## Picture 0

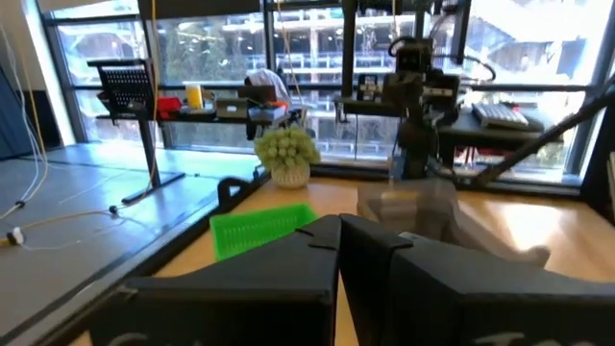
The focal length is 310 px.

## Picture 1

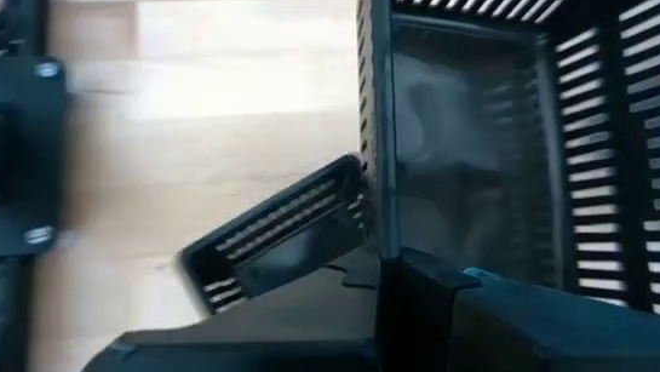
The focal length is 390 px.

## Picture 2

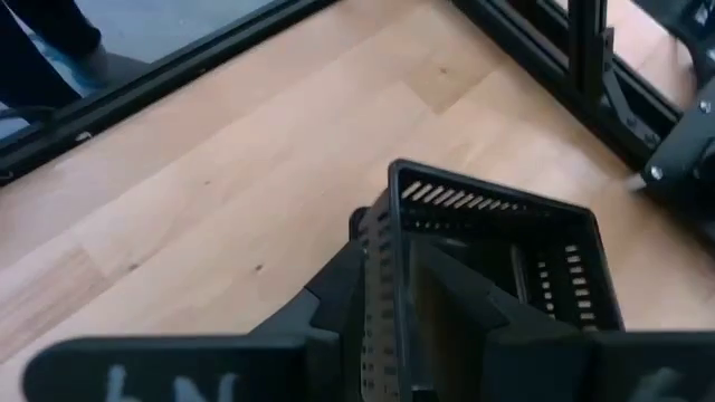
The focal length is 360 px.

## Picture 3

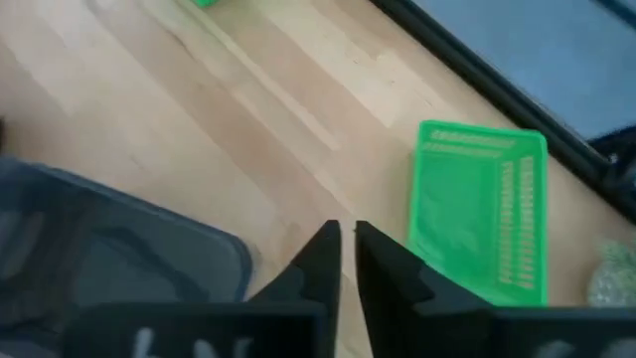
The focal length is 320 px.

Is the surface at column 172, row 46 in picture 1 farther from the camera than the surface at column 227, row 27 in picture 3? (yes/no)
No
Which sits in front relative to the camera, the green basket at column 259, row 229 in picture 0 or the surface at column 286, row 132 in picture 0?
The green basket at column 259, row 229 in picture 0
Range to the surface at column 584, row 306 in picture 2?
Approximately 0.22 meters
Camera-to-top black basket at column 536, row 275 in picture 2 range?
Approximately 0.25 meters
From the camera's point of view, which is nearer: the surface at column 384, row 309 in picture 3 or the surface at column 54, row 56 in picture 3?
The surface at column 384, row 309 in picture 3
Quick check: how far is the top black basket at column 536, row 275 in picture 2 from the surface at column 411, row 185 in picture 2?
Approximately 0.13 meters
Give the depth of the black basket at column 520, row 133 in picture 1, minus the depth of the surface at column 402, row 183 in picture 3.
-0.17 meters
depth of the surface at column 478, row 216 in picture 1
Approximately 0.16 meters
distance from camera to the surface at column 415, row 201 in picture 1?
Approximately 0.16 meters
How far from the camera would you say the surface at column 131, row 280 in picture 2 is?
Approximately 0.22 meters
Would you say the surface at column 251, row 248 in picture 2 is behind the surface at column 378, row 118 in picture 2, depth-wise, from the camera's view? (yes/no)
No
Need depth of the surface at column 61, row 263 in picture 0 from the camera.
Approximately 2.22 meters
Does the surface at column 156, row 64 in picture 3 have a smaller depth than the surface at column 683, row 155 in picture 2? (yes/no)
No
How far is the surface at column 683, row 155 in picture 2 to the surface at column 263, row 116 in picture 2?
Approximately 0.36 meters
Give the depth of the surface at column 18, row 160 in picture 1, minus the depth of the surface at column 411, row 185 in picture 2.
0.03 meters
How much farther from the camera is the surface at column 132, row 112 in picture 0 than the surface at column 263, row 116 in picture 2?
2.51 meters
